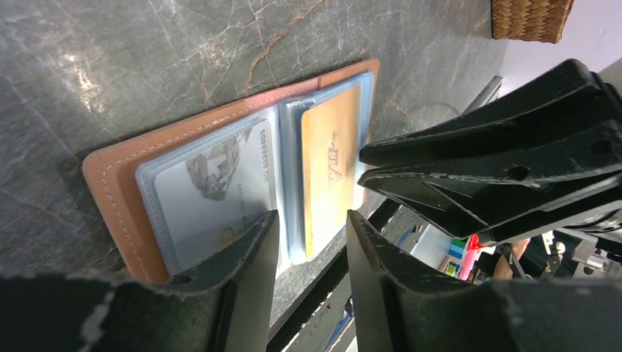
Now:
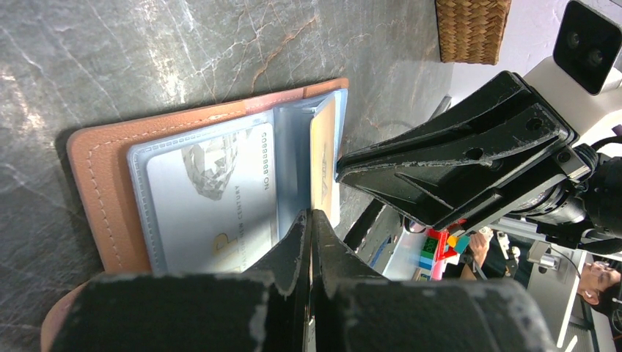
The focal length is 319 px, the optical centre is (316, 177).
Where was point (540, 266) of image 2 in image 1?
[586, 266]
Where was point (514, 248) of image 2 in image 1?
[559, 244]
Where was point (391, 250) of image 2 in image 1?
[415, 239]
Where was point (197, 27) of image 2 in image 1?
[180, 11]
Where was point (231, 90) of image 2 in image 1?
[224, 79]
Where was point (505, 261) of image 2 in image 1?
[546, 256]
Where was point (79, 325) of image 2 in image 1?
on the gripper
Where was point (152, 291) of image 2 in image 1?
on the gripper
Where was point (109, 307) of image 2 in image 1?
on the gripper
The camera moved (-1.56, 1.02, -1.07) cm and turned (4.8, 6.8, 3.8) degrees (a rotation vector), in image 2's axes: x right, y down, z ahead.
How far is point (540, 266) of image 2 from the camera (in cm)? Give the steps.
In image 1: (586, 266)
Lens distortion: small
Without the rotation = (586, 266) rotated by (-4.8, -6.8, -3.8) degrees = (538, 270)
Shift in y = 270 - 266 = 4 px, too small to triangulate
Estimated depth: about 98.8 cm
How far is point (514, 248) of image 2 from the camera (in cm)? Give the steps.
In image 1: (559, 244)
Lens distortion: small
Without the rotation = (559, 244) rotated by (-4.8, -6.8, -3.8) degrees = (512, 252)
Shift in y = 252 - 248 = 4 px, too small to triangulate
Estimated depth: about 132.0 cm
